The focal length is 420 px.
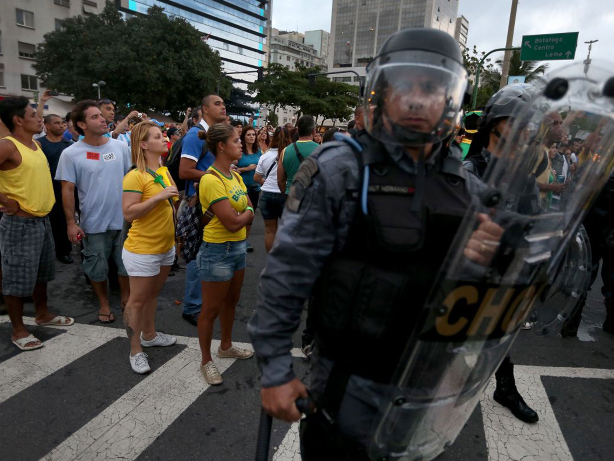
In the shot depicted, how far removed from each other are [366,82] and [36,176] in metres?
3.37

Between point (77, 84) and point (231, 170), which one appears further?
point (77, 84)

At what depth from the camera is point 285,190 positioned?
4.97 metres

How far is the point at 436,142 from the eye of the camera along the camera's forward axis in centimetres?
133

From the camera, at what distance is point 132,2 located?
69.3m

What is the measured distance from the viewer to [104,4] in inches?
1593

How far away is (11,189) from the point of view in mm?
3526

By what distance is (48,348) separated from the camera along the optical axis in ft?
11.8

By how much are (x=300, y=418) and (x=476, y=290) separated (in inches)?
27.8

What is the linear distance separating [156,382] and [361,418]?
232 cm

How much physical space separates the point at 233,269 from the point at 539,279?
90.8 inches

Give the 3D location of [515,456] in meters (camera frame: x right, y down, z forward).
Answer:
(1.26, 1.36, 2.50)

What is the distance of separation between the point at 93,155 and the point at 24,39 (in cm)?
3973

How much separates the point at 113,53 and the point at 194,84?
595 centimetres

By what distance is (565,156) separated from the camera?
124 centimetres

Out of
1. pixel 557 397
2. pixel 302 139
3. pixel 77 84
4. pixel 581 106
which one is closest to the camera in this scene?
pixel 581 106

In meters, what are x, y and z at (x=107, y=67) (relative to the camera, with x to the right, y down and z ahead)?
(-13.92, -11.34, 28.99)

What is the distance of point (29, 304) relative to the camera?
4.52 meters

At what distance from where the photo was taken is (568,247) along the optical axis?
1404 millimetres

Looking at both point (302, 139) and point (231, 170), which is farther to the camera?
point (302, 139)

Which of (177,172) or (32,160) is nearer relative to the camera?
(32,160)

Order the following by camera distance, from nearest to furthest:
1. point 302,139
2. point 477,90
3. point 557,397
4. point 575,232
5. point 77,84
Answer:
point 575,232
point 557,397
point 302,139
point 477,90
point 77,84

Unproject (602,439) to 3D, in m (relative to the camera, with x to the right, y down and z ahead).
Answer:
(1.89, 1.34, 2.65)
